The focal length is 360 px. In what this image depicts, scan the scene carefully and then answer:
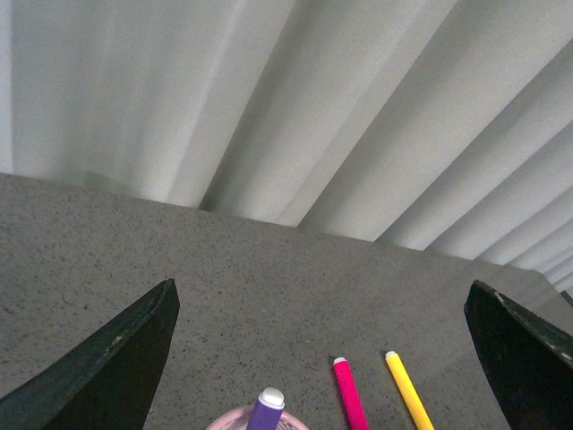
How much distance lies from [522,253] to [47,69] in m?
0.946

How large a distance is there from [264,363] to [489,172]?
45.7cm

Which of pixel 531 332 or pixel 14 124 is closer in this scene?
pixel 531 332

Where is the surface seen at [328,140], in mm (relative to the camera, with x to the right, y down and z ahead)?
(50, -96, 430)

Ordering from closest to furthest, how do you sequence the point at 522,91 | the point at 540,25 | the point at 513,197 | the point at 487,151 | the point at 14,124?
the point at 14,124, the point at 540,25, the point at 522,91, the point at 487,151, the point at 513,197

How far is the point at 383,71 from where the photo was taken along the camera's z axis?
15.05 inches

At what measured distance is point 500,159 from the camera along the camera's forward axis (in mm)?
544

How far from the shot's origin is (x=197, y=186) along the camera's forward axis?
1.462 ft

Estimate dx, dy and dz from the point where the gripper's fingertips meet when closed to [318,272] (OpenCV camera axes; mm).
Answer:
(35, 51, 394)

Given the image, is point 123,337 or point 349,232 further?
point 349,232

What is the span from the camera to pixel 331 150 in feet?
1.488

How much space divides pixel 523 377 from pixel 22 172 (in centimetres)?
44.2

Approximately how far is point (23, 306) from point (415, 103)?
0.465m

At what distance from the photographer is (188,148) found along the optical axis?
388mm

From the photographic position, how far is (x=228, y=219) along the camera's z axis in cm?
48.3

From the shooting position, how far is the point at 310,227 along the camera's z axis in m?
0.586

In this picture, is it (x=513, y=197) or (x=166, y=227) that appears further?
(x=513, y=197)

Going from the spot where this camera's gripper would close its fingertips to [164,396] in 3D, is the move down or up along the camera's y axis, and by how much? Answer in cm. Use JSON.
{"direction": "down", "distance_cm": 11.8}

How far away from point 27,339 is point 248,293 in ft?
0.677

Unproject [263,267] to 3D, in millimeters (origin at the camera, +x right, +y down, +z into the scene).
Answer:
(-28, 59, 449)

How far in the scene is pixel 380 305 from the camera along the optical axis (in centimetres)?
51.1

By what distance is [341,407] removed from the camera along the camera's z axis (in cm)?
35.5

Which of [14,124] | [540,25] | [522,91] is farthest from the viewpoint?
[522,91]

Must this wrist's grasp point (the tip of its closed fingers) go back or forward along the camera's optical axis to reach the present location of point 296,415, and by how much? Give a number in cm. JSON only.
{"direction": "forward", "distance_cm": 22.3}

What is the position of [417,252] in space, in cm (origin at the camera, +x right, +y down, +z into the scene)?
(25.4, 6.2, 69.0)

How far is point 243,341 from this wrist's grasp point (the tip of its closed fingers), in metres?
0.277
